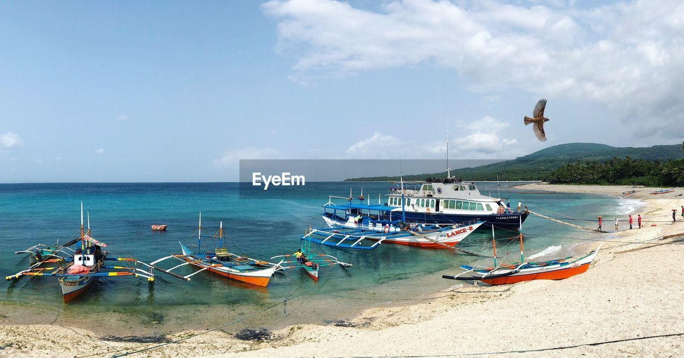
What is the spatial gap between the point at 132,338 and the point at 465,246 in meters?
28.5

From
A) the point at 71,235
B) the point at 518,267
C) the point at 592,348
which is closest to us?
the point at 592,348

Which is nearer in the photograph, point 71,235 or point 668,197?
point 71,235

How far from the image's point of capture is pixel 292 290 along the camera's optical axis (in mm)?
21875

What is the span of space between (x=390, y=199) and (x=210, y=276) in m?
27.2

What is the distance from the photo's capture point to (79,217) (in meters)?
58.0

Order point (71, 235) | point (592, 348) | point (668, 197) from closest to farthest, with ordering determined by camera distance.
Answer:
point (592, 348), point (71, 235), point (668, 197)

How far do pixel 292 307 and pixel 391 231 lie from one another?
755 inches

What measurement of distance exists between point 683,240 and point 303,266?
24.7 metres

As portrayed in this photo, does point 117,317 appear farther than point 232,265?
No

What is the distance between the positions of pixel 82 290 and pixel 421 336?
1849cm

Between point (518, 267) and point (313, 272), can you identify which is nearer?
point (518, 267)

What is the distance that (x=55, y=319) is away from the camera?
57.1 feet

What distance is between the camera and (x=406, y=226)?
119 feet

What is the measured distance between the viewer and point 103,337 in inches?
605

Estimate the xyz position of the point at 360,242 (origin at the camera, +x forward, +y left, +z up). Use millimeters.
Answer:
(36844, -1775, -6147)

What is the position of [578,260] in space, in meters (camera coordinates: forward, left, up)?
(19.77, -12.24, -4.21)

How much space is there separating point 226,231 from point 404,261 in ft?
81.9

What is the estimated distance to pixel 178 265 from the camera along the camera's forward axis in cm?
2506

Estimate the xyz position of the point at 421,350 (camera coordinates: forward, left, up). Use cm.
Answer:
(1116, -231, -500)

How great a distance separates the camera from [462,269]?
2578 cm

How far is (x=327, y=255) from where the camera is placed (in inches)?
1195

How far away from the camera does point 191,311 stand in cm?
1867
